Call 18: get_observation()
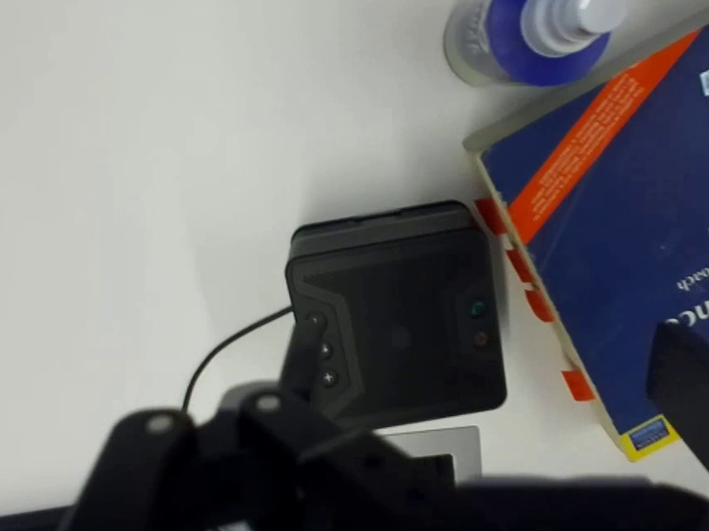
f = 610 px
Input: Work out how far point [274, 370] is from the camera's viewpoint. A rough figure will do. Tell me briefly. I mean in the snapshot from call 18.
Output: It's about 44 cm away.
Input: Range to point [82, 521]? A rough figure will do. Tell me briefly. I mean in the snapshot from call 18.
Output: Its depth is about 9 cm.
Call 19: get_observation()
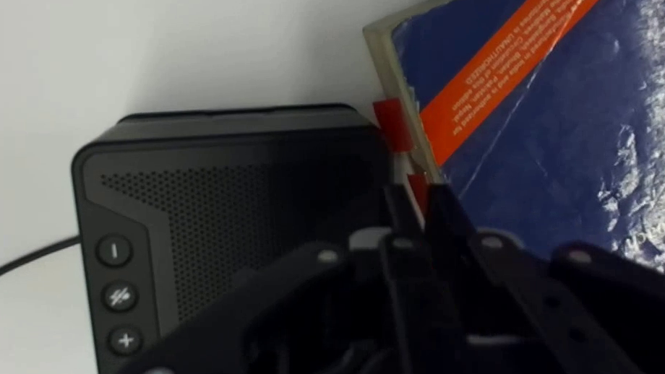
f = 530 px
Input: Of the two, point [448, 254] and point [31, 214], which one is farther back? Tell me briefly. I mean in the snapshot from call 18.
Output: I think point [31, 214].
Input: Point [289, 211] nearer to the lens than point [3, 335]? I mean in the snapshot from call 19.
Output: yep
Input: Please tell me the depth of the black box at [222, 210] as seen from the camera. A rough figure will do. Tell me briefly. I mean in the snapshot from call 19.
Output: Roughly 20 cm from the viewpoint.
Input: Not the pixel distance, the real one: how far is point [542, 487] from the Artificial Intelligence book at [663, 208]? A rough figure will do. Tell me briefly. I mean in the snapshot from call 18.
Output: Roughly 32 cm.
